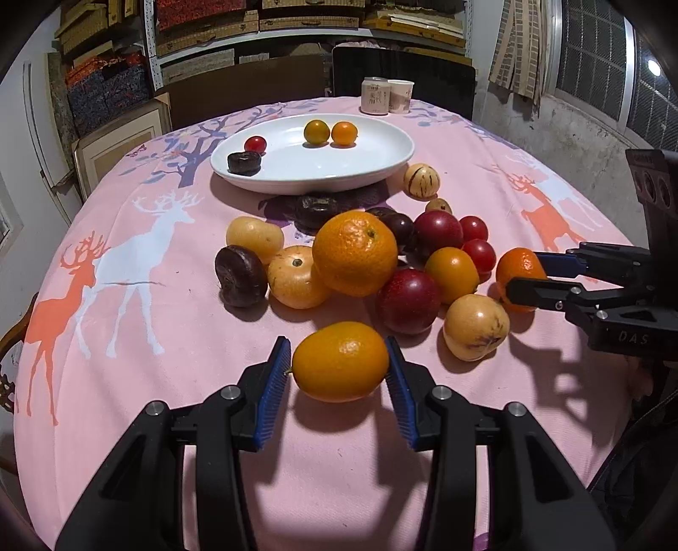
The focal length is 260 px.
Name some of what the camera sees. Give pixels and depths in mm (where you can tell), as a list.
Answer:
- white oval plate (382, 165)
- small orange kumquat-like fruit (340, 367): 93 mm
- dark chair (403, 76)
- dark fruit (244, 162): 264 mm
- cherry tomato (255, 144): 306 mm

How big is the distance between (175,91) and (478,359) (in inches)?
59.84

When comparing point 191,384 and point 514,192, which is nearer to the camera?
point 191,384

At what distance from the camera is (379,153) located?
0.319 m

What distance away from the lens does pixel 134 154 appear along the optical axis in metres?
0.430

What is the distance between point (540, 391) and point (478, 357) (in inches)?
2.32

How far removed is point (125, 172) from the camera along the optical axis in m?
0.357

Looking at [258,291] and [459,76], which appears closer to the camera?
[258,291]

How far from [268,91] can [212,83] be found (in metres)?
0.301

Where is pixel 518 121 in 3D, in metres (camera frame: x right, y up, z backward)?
(1.149, 0.990, -1.102)

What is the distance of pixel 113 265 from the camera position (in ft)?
0.627

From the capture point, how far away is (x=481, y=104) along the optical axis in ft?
4.259

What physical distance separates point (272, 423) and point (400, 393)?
0.152 ft

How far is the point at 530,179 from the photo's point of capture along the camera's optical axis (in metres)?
0.318

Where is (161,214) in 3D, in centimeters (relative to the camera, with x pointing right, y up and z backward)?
(-19.6, 7.3, -24.1)

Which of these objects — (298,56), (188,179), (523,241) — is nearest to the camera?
(523,241)

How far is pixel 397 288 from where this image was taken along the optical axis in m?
0.140

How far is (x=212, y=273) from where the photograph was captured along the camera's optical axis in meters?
0.190
